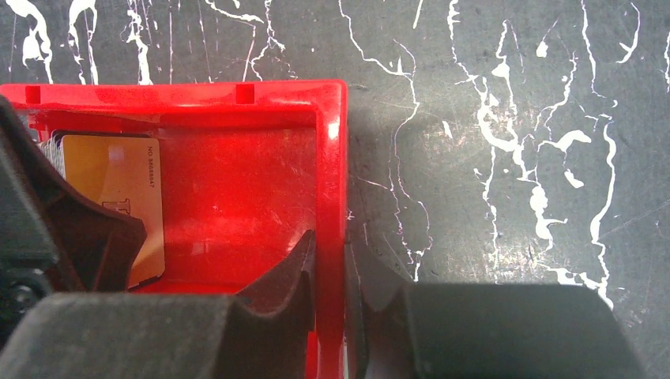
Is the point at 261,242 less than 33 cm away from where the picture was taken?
yes
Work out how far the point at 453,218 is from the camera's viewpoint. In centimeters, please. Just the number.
18.9
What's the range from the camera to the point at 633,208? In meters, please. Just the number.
0.173
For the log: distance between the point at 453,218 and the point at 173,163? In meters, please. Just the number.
0.168
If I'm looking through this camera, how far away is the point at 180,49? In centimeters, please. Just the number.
20.3
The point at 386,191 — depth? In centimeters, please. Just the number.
19.3
